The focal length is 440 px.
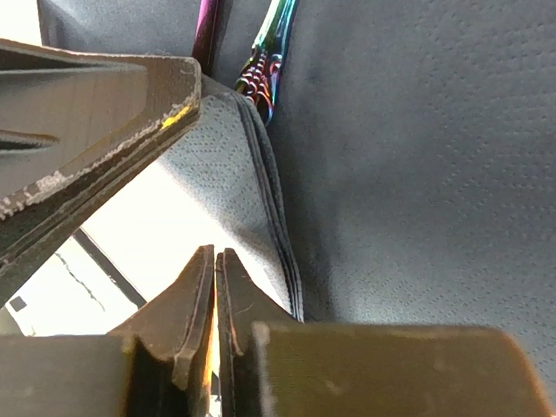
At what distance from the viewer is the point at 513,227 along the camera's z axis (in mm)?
103

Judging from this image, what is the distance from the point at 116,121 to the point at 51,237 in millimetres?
29

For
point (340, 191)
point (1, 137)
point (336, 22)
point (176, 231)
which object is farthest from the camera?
point (176, 231)

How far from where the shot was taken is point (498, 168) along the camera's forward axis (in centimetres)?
9.8

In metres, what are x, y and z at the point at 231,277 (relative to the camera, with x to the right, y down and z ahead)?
(-0.012, 0.018, 0.111)

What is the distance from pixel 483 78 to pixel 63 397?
9.0cm

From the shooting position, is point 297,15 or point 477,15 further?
point 297,15

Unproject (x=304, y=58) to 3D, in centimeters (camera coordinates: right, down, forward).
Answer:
(0.6, -3.8, 11.3)

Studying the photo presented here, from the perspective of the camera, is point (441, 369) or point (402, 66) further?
point (402, 66)

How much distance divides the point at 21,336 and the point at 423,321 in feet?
0.402

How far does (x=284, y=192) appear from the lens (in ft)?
0.475

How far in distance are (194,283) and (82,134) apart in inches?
1.73

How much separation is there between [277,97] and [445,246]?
2.34 inches

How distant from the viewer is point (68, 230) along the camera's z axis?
92 millimetres

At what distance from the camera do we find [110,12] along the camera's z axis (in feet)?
0.509

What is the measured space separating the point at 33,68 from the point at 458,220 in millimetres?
106

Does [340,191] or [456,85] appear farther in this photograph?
[340,191]

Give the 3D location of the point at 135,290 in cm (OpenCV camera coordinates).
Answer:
(-10.4, 6.0, 30.8)

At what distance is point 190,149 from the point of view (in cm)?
15.6

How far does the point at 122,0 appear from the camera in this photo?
0.484 feet

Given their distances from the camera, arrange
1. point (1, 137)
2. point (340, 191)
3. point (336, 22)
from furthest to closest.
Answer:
1. point (340, 191)
2. point (336, 22)
3. point (1, 137)

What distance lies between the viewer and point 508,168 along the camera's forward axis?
0.097m

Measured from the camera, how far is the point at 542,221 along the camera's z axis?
98 mm
